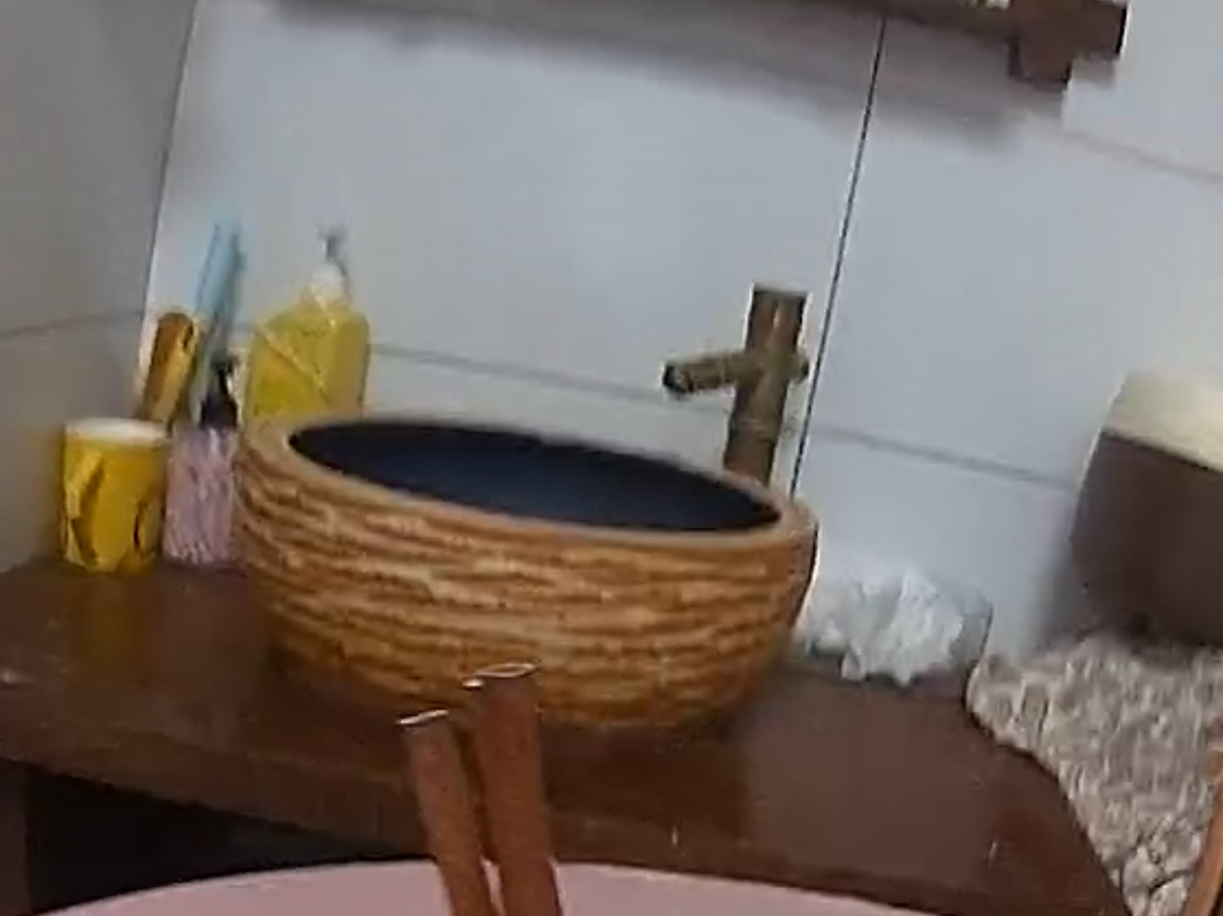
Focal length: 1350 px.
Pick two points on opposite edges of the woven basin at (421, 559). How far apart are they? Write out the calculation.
Physical span ≈ 34.6 cm
Edge pixels: (238, 542), (798, 602)
Span in pixels = √((798 − 238)² + (602 − 542)²) = 563 px
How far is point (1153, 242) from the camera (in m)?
1.068
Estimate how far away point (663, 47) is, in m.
1.047
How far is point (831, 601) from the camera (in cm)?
109.3
